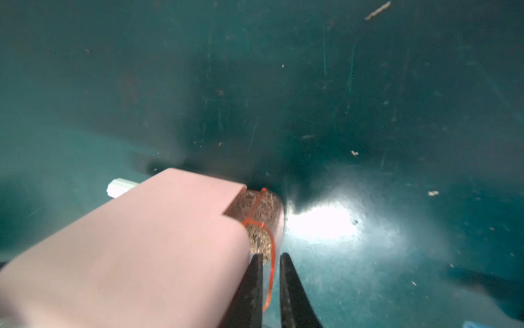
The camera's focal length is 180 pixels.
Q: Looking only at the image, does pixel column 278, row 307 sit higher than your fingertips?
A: No.
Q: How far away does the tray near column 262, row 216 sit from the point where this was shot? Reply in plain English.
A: 96 millimetres.
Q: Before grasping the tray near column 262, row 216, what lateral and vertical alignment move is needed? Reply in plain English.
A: Move 1 millimetre left and 22 millimetres up to align with the tray near column 262, row 216.
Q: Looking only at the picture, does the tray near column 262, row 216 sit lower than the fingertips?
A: No.
